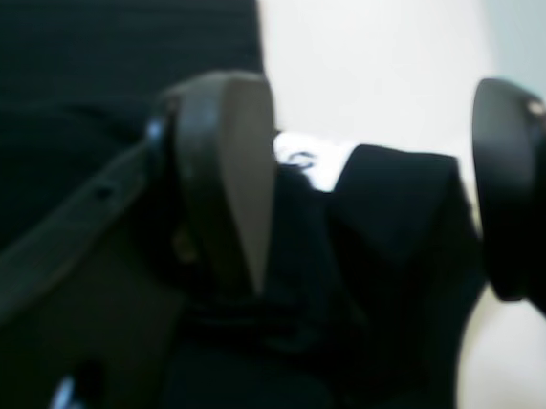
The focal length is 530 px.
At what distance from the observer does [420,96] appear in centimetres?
24.4

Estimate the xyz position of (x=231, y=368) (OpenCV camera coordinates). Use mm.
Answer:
(-12, 55, 189)

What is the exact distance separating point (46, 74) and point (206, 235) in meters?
0.176

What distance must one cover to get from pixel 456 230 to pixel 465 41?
0.113m

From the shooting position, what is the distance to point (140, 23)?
25.1 cm

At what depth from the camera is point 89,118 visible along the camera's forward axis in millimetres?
224

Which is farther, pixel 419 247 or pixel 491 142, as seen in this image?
pixel 419 247

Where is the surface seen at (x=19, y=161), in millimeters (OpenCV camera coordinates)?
(-92, -17, 216)

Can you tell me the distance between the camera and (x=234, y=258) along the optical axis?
9.5 centimetres

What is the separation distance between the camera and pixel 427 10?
26.8cm

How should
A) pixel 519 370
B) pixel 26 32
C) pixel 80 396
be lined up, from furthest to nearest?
pixel 26 32 → pixel 519 370 → pixel 80 396

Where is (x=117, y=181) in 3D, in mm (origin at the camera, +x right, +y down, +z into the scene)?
(-24, -4, 89)

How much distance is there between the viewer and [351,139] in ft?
0.759

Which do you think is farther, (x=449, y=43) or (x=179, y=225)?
(x=449, y=43)

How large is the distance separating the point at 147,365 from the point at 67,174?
142mm

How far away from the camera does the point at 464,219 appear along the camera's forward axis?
213mm

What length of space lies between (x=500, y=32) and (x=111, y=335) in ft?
0.855

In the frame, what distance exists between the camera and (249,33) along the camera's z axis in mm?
252

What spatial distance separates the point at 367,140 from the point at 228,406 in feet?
0.393

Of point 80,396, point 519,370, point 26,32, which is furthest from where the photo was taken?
point 26,32

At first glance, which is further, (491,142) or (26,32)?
(26,32)

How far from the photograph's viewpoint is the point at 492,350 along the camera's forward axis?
196 millimetres

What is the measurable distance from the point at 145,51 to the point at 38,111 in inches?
2.01
